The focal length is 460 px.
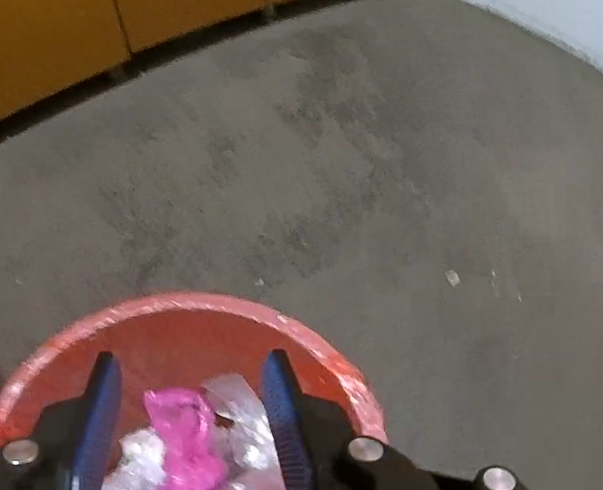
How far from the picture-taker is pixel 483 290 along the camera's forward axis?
0.655m

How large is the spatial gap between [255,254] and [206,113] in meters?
0.412

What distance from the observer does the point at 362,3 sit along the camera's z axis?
1352 mm

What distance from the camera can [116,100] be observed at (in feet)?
3.325

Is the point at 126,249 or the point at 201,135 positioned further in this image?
the point at 201,135

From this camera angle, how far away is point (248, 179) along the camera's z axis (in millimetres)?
817

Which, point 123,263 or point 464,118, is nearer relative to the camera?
point 123,263

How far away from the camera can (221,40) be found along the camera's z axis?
119.0 centimetres

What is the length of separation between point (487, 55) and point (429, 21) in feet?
0.792

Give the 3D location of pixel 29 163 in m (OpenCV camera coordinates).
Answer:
(-0.593, -0.188, 0.878)

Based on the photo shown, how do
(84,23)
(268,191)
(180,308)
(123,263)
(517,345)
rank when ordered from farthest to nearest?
(84,23) > (268,191) > (123,263) > (517,345) > (180,308)

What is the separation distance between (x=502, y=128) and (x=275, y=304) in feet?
2.109

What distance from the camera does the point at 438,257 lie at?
697 mm

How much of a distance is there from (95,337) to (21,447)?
0.879 ft

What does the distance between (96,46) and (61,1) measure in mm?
152

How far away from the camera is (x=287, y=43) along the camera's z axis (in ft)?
3.792

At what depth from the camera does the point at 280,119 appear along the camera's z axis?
0.932 m

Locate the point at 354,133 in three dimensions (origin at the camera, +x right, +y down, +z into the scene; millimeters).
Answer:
(110, -219, 896)

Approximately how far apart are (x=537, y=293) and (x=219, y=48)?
3.219 ft

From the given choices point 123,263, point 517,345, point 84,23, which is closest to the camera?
point 517,345

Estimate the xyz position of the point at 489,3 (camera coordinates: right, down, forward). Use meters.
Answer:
(0.701, -0.814, 1.348)

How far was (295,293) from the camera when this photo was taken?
2.158 ft

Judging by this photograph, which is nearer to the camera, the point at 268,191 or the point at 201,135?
the point at 268,191
